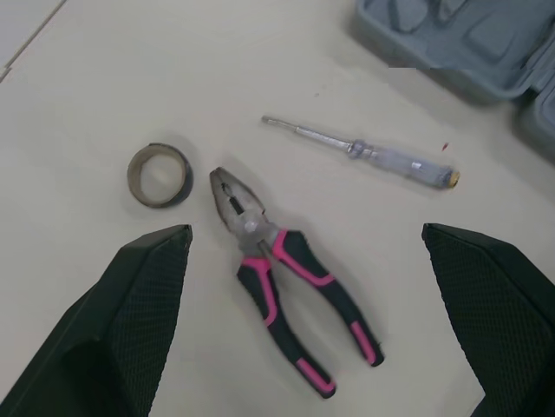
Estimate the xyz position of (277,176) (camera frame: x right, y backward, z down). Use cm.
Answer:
(-0.1, -22.0, -2.0)

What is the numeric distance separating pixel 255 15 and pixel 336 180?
0.124 m

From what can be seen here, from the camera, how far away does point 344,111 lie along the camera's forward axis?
221 mm

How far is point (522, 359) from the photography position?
2.45 inches

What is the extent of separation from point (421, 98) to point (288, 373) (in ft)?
0.631

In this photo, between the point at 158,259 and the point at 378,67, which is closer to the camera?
the point at 158,259

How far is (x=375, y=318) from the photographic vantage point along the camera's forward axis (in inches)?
8.23

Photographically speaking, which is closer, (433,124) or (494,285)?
(494,285)

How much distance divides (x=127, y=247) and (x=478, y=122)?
0.730 feet

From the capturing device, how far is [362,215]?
0.216 m

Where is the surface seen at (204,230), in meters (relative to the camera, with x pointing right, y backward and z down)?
(-0.048, -0.218, 0.014)

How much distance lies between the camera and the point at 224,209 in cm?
20.9

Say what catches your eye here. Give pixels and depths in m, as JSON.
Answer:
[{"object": "pliers", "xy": [251, 228], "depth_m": 0.205}]

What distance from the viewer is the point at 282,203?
0.219m

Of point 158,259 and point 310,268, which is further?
point 310,268

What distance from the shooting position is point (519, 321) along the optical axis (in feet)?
0.207

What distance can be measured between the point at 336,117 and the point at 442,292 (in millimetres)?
153

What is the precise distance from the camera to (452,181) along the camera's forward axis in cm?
21.0
